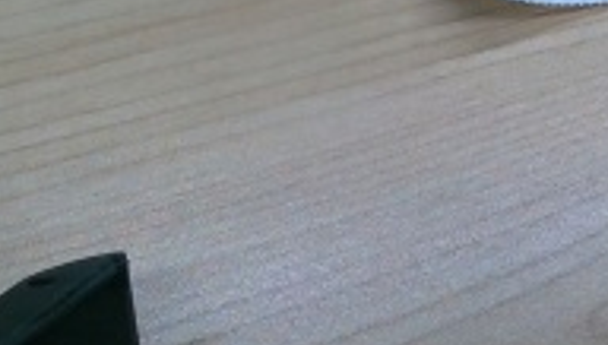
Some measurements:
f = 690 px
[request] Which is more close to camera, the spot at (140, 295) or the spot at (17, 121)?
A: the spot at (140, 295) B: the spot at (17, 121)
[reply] A: the spot at (140, 295)
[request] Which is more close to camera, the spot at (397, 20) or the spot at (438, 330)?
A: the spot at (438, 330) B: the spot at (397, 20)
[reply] A: the spot at (438, 330)
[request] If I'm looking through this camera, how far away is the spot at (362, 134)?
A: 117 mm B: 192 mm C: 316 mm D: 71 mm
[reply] A: 117 mm
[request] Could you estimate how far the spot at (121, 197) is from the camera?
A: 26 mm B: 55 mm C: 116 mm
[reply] C: 116 mm
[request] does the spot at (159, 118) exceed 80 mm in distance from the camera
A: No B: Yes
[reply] B: Yes
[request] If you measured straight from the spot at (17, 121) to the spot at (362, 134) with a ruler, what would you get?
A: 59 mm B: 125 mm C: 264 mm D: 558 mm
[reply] A: 59 mm
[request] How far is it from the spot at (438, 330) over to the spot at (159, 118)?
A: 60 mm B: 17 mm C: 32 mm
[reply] A: 60 mm
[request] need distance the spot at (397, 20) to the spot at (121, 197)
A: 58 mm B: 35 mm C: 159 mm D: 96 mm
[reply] A: 58 mm
